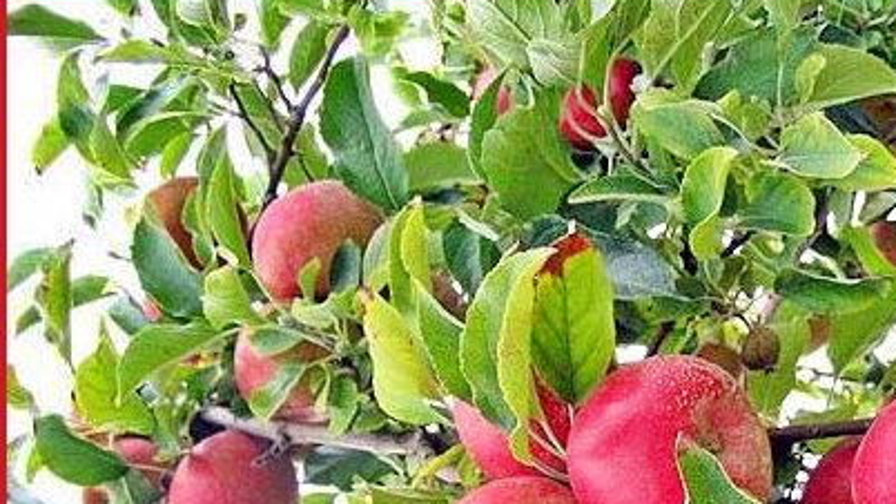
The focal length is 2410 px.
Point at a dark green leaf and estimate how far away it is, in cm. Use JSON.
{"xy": [362, 137], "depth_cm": 106.0}
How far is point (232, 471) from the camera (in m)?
1.149
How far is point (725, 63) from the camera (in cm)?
98.1
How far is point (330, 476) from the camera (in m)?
1.198
